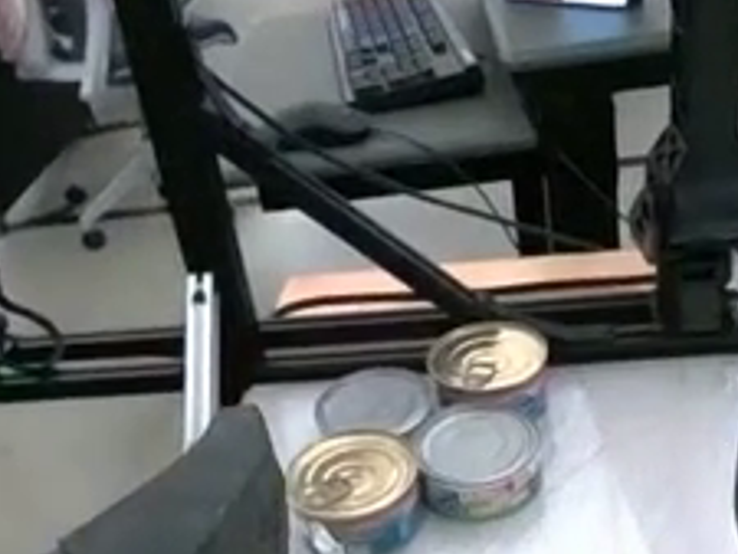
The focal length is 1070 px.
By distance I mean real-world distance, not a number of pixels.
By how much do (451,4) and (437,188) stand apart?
16.45 inches

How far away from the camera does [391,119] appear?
1.178m

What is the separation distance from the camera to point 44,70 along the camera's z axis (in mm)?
3066

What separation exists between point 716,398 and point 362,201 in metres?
0.479

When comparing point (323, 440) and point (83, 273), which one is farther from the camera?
point (83, 273)

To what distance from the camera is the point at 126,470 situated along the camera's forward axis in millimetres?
2169

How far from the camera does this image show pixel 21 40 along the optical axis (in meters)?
3.213

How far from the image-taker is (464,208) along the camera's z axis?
1116 mm

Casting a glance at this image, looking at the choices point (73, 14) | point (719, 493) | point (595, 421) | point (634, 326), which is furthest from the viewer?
point (73, 14)

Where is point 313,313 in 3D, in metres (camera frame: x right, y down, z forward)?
(-0.047, 0.031, 0.926)

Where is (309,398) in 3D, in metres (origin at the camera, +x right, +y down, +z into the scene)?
(-0.045, 0.096, 0.842)

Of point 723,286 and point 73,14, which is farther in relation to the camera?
point 73,14

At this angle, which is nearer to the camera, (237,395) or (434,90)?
(237,395)

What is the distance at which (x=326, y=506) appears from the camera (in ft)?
2.175

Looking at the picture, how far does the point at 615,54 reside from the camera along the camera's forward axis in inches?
40.55

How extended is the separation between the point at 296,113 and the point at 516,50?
24.5cm

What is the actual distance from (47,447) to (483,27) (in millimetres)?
1450

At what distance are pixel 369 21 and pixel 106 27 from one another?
1.695 metres

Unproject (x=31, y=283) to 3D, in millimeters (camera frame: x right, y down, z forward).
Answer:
(-949, 18, 3032)

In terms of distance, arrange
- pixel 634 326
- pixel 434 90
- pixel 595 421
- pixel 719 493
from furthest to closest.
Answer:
pixel 434 90 → pixel 634 326 → pixel 595 421 → pixel 719 493

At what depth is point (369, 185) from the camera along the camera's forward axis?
1.100 m

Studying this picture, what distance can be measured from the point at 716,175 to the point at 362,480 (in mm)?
323

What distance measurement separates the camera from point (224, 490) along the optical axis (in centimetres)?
8.8
